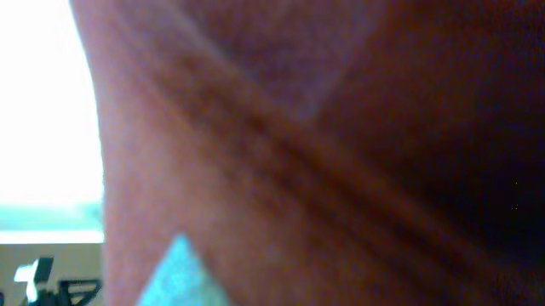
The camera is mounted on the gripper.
Going straight from the surface at column 21, row 106 to the surface at column 27, row 264 covers 0.608 meters.
The camera sees the surface at column 38, row 30 at a depth of 0.587 meters.
In this image, the depth of the surface at column 53, row 243 is roughly 0.979 meters.
Of the surface at column 25, row 16 and the surface at column 27, row 264, the one sitting further away is the surface at column 27, row 264.
The distance from the camera to the surface at column 20, row 89 is 0.608 meters.
Looking through the camera, the surface at column 21, row 106 is about 0.616 meters away.
A straight line from the surface at column 53, row 243 to the surface at column 25, row 16 would be 0.782 meters long.
